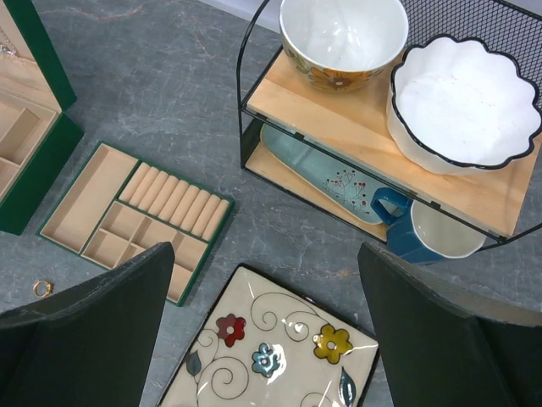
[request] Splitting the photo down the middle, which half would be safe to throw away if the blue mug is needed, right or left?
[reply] Left.
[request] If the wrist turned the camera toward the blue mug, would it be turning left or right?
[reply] Right.
